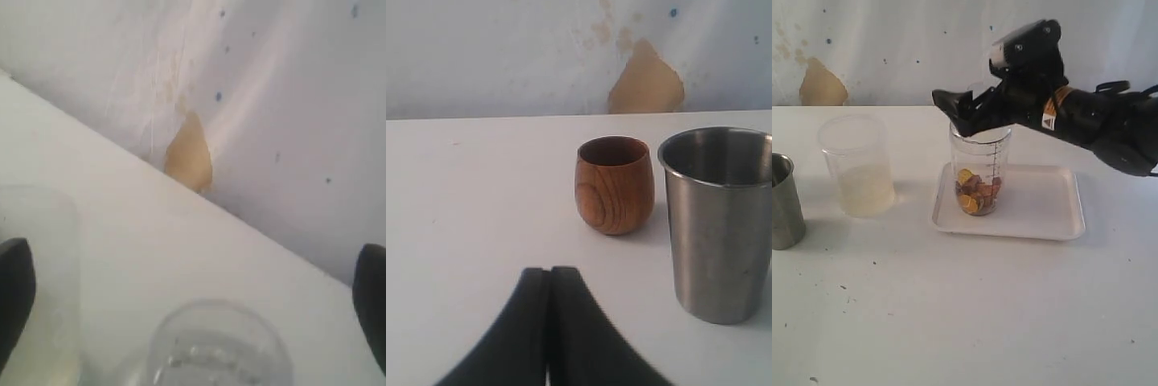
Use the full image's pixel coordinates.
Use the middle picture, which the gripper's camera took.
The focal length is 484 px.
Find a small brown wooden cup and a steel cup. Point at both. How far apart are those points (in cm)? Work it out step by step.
Small brown wooden cup: pixel (614, 185), depth ≈ 40.2 cm
Steel cup: pixel (727, 222), depth ≈ 29.0 cm
Gap in the image plane ≈ 5.3 cm
Depth gap = 40.2 − 29.0 = 11.2 cm
Distance = √(gap in the image plane² + depth gap²) = √(5.3² + 11.2²) = 12.4 cm
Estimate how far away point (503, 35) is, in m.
0.716
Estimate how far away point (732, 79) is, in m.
0.711
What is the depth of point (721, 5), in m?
0.662
